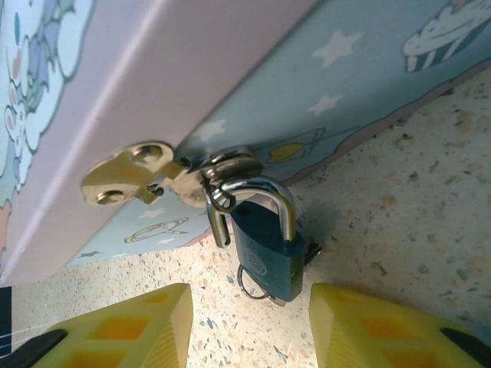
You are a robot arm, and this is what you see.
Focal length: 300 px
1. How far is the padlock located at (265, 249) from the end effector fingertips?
2.4 centimetres.
